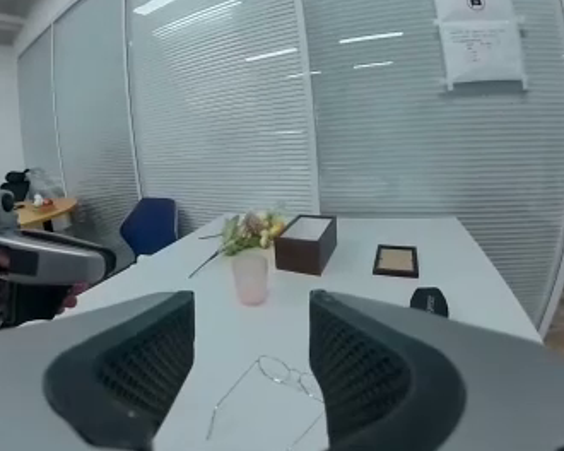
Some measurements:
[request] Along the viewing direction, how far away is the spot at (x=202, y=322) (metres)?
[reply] Its depth is about 0.53 m.
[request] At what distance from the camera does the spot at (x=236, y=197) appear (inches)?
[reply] Somewhere near 50 in.
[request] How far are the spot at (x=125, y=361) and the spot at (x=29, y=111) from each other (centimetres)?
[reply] Estimated: 363 cm.
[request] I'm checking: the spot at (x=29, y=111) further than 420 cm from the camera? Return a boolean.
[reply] false
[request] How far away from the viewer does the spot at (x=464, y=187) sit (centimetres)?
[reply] 91 cm from the camera.
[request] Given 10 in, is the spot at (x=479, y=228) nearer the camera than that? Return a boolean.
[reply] false
